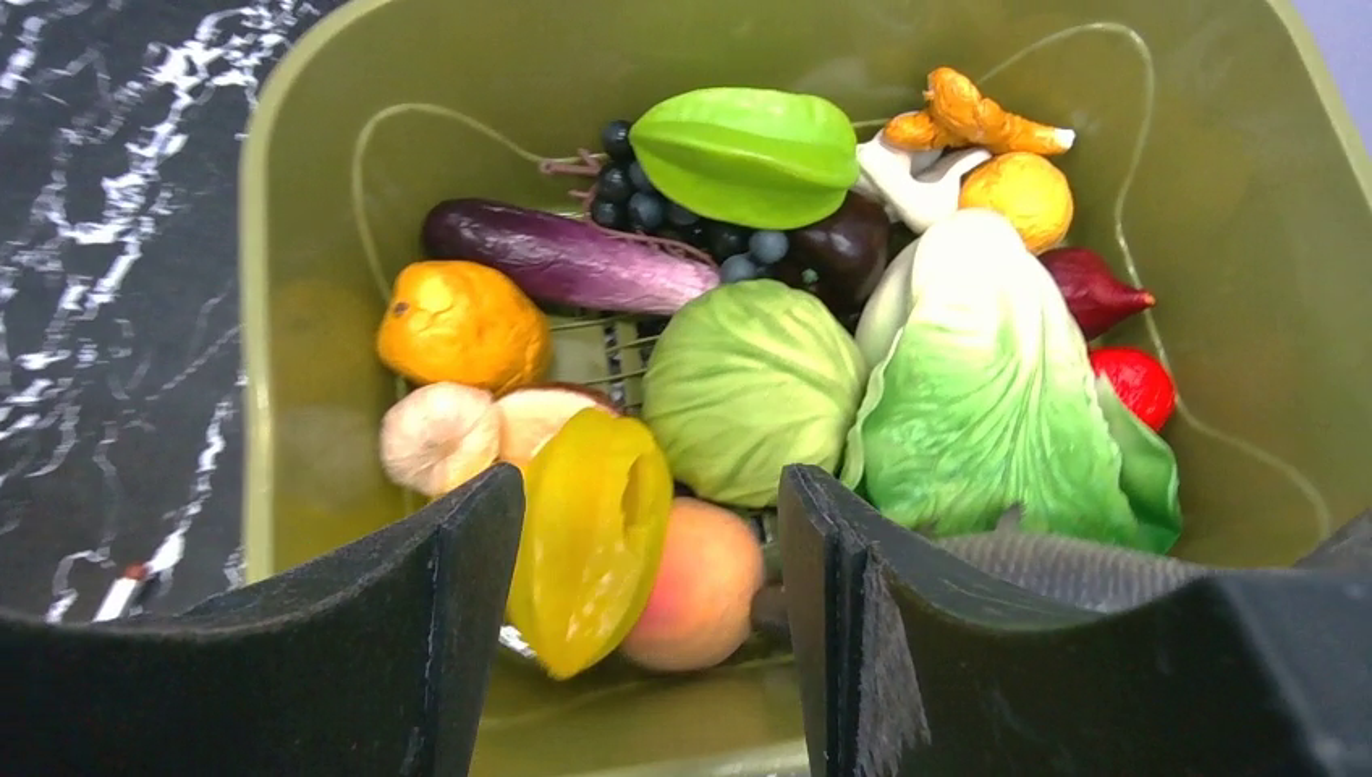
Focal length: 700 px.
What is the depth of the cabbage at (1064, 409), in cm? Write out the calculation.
Real size ≈ 12.0 cm
Opposite edges: (888, 347), (1165, 445)
Apparent size = √((1165 - 888)² + (445 - 347)²) = 294 px
Depth = focal length × real size / apparent size = 700 × 12.0 / 294 = 28.6 cm
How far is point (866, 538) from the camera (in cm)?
9.7
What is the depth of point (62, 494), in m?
0.364
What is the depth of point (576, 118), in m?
0.325
